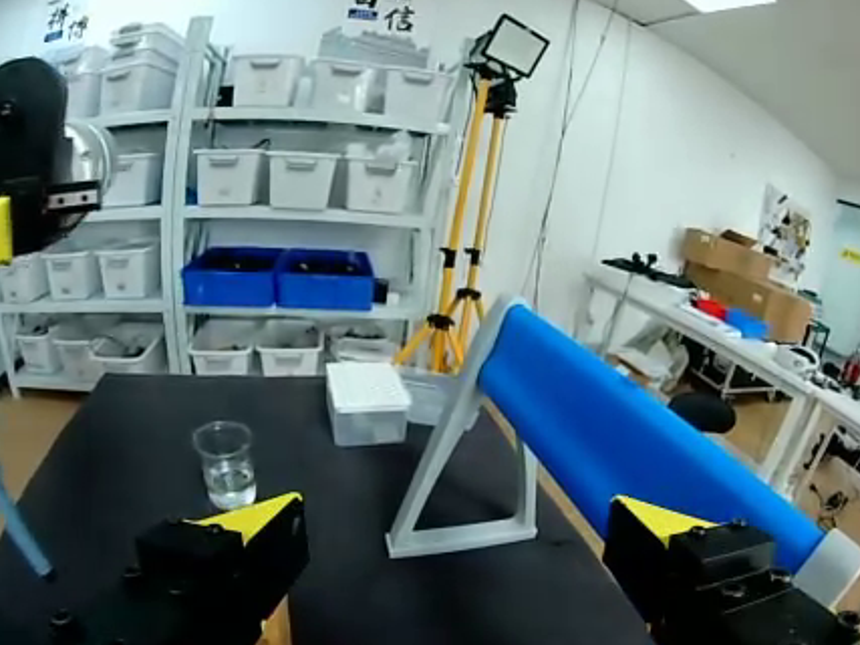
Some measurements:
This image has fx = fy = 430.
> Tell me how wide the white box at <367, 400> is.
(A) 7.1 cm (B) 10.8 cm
(B)
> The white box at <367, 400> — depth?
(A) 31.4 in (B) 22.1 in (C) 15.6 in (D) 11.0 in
(B)
